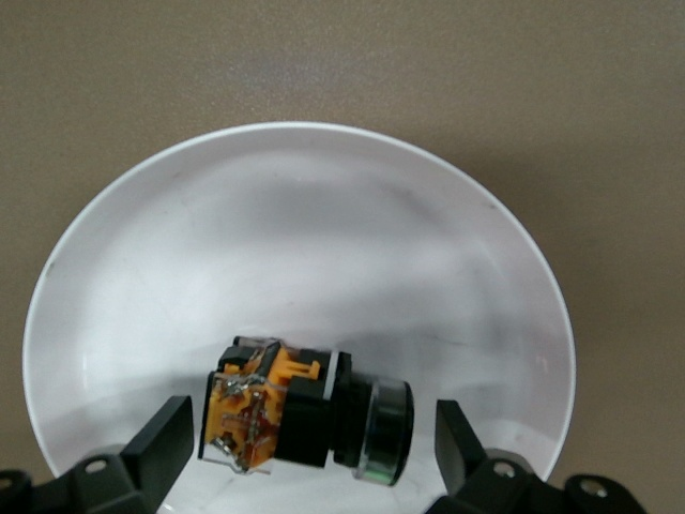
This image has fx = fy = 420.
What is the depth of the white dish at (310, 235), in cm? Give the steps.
True size ~ 16.9 cm
Edges: (28, 318), (567, 318)
Apparent size = 567 - 28 = 539 px
Depth = focal length * true size / apparent size = 420 * 16.9 / 539 = 13.2 cm
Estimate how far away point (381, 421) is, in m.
0.130
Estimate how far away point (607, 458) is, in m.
0.170
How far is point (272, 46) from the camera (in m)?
0.129
